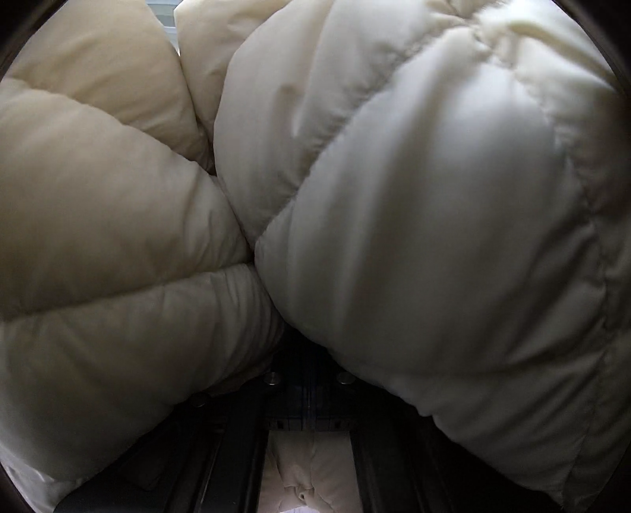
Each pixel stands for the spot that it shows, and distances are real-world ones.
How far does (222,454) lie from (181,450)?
0.014 metres

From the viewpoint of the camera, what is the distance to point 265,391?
0.244ft

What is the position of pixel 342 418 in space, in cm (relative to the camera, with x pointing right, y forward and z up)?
(1.1, 6.9, -5.0)

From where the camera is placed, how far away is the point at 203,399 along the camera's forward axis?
70 mm

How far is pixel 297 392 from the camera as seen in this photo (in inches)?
3.07

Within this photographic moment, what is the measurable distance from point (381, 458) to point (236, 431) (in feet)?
0.137

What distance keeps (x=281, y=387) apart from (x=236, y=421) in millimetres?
22

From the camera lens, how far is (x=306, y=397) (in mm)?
76

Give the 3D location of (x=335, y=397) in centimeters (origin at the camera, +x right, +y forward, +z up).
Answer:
(0.9, 7.6, -4.5)

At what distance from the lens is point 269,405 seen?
7.4 centimetres

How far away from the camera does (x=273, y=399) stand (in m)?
0.076

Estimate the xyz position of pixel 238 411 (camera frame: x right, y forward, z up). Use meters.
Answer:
(-0.022, 0.065, -0.045)

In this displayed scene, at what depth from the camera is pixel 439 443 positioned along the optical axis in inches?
2.07

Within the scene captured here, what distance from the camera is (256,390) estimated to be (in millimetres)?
74

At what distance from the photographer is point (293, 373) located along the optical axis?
0.280ft
